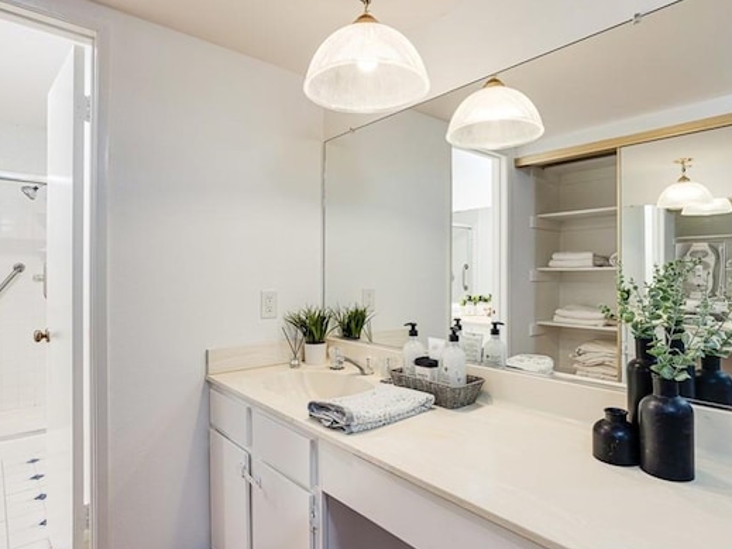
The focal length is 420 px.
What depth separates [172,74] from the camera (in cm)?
164

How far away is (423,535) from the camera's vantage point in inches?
34.6

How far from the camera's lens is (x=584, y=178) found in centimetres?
123

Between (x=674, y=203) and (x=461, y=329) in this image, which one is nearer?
(x=674, y=203)

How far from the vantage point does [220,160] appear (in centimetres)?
175

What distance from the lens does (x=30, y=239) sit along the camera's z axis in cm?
318

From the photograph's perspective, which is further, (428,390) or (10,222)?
(10,222)

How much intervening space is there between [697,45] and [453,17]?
78 centimetres

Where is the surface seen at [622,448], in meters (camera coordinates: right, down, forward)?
(0.55, 0.38, 0.91)

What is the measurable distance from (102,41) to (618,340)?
6.30 ft

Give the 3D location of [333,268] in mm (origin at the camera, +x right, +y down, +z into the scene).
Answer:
(-158, -27, 2060)

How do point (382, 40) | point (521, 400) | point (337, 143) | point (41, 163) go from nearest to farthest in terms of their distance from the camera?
point (382, 40) < point (521, 400) < point (337, 143) < point (41, 163)

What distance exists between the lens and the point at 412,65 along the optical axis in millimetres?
1062

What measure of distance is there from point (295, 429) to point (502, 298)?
0.79 meters

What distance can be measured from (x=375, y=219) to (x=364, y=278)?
286 mm

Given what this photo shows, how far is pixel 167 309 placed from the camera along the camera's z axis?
5.28 ft

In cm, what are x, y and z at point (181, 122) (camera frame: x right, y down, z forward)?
(-72, -59, 165)

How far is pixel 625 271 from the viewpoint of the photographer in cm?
114

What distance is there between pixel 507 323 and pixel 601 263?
0.36 metres

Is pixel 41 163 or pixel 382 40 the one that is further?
pixel 41 163

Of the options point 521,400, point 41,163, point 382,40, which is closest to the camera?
point 382,40

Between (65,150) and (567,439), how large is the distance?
1.97 meters

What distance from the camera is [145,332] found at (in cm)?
156
